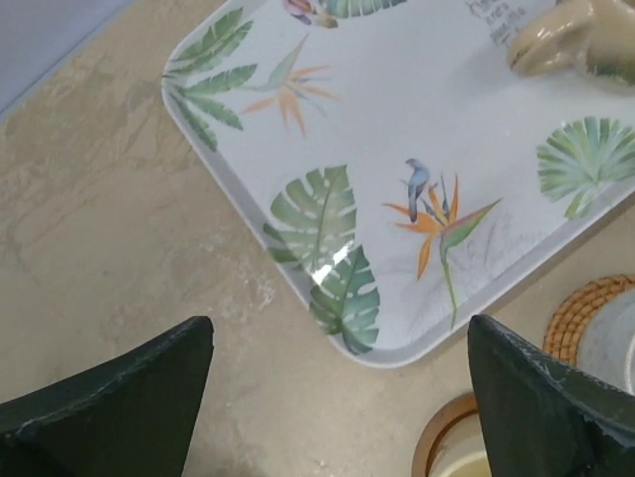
How far are you from the tan cup at [620, 33]? Measure from the fingertips. I need it in metres. Leave out the unit. -> 0.226
quick check: the leaf-print tray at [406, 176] left or right of the tool tip -> right
How far forward, along the gripper's axis, is the leaf-print tray from the tips of the jaws? I need it in metres. Leave out the unit. -> 0.189
